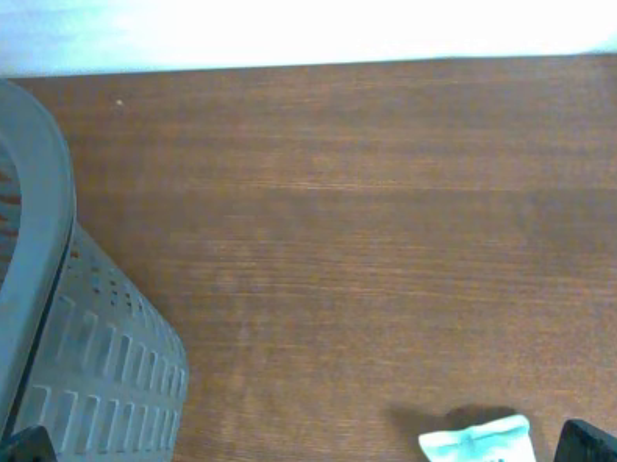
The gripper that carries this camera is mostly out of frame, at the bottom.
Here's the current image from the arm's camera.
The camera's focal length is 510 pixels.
how far to the green wipes pack @ x=480, y=456 from the fingertips
Answer in centimetres. -> 31.0 cm.
